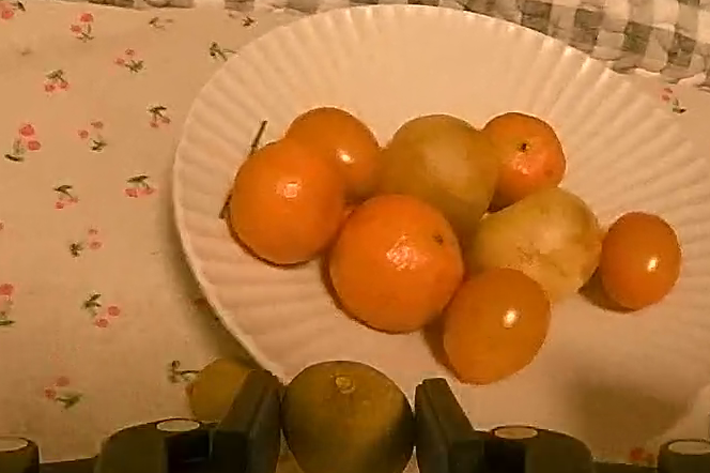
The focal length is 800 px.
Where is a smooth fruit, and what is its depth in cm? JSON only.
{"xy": [396, 263], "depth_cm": 24.2}
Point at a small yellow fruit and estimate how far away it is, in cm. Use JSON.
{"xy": [348, 423], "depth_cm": 14.3}
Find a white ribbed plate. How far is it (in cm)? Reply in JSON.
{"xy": [610, 379], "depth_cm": 24.9}
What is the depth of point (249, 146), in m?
0.29
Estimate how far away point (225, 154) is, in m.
0.28
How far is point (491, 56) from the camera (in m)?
0.34
